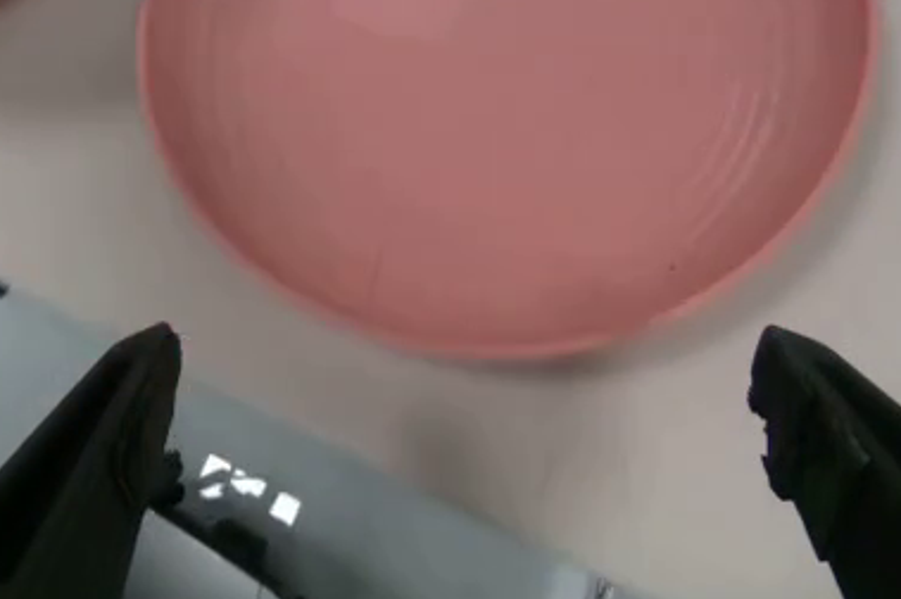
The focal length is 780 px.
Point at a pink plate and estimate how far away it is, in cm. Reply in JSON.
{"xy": [505, 117], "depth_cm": 19.4}
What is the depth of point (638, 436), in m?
0.18
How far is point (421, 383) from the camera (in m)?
0.19
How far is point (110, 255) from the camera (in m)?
0.20
